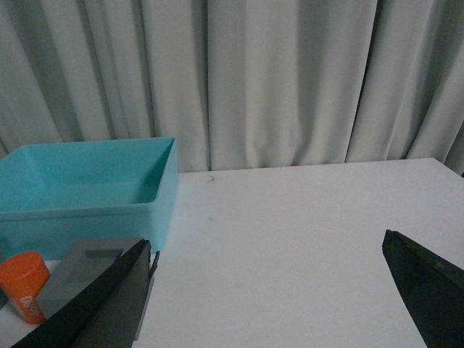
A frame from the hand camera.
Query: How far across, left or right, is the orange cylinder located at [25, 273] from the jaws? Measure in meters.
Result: Roughly 0.246 m left for the orange cylinder located at [25, 273].
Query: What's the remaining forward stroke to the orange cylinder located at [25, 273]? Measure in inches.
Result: The orange cylinder located at [25, 273] is 6.0 in ahead.
